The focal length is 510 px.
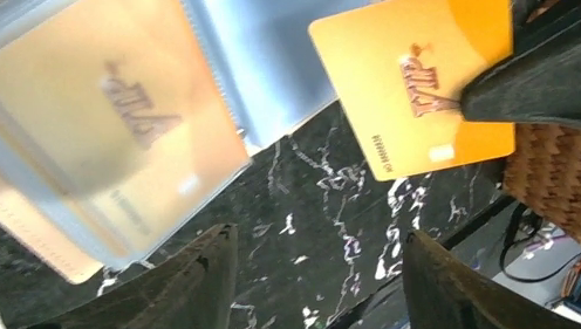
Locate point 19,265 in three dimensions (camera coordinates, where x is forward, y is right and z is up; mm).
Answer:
(178, -92, -35)

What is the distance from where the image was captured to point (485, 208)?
0.433m

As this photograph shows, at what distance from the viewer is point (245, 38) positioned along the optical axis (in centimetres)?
17.3

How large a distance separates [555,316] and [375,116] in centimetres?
9.6

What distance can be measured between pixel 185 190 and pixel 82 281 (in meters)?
0.056

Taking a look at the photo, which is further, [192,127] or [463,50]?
[192,127]

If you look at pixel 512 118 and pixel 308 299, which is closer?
pixel 512 118

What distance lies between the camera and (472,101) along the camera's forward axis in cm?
15.4

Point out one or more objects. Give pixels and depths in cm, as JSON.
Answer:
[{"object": "gold credit card", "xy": [411, 83], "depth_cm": 15.4}]

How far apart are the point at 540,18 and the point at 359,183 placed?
0.149 meters

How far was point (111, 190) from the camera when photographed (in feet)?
0.536

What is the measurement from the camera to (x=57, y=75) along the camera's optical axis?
0.449 feet

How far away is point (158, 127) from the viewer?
0.530 feet

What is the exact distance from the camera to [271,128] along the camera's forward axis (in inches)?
8.01

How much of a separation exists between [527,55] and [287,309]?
0.218 metres

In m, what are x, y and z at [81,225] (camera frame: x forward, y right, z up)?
(0.171, -0.069, -0.020)

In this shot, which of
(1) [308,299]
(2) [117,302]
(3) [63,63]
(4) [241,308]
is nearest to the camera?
(2) [117,302]

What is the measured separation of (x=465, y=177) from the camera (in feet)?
1.186
